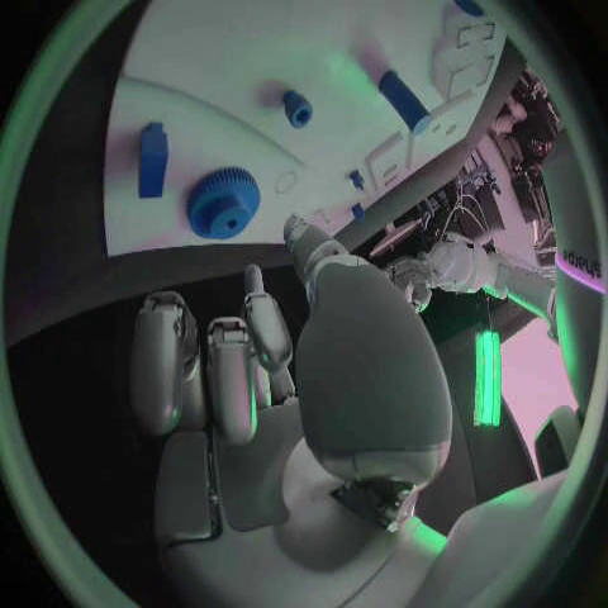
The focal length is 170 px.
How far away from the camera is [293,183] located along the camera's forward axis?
156mm

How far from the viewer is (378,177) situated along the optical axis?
20.8 centimetres

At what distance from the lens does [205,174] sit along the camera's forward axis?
0.094 m

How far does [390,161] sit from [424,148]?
0.084 meters

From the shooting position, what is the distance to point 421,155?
0.197 metres

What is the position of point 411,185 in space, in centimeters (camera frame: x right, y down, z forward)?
(27.3, -23.1, 32.4)

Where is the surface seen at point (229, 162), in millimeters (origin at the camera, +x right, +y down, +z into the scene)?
(-48, -79, 98)

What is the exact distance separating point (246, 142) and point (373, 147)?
147 millimetres

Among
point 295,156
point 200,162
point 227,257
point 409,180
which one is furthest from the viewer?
point 409,180

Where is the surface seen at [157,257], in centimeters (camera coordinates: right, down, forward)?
(-14.9, -3.9, 14.1)

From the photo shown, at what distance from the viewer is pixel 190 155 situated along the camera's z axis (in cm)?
7.5

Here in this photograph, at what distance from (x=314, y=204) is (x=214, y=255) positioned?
14.6 centimetres

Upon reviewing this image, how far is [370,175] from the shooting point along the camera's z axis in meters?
0.209

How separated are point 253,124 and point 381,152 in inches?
6.33

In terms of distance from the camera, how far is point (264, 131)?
0.086 m

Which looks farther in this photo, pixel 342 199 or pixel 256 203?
pixel 342 199

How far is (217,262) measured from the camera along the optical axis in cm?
22.8

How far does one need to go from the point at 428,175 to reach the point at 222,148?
0.469m

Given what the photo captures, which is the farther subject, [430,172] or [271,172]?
[430,172]

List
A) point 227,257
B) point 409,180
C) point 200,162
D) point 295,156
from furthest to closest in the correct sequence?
point 409,180
point 227,257
point 295,156
point 200,162

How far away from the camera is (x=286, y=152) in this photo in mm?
115

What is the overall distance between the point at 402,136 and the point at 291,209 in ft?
0.517

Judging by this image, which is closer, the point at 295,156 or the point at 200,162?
the point at 200,162
